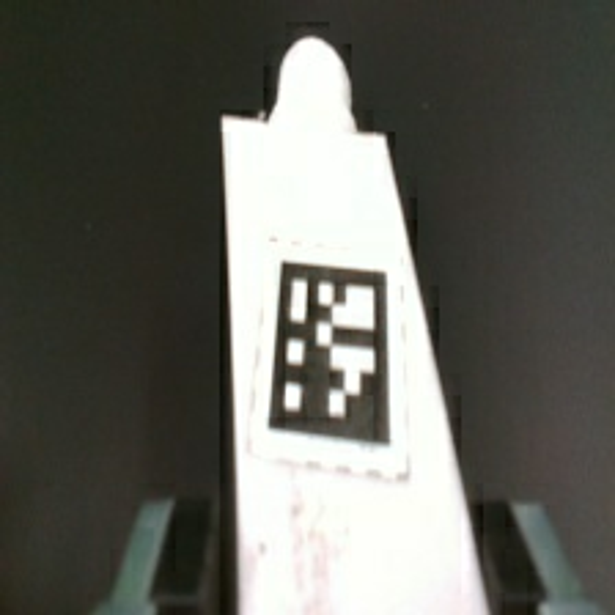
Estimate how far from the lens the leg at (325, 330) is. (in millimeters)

approx. 77 millimeters

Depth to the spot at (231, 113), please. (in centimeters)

approx. 14.6 centimeters

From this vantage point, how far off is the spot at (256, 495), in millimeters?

approx. 66 millimeters

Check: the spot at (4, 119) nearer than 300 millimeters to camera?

yes

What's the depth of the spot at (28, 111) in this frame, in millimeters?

approx. 147 millimeters

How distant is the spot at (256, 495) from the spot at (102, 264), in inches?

approx. 3.2 inches

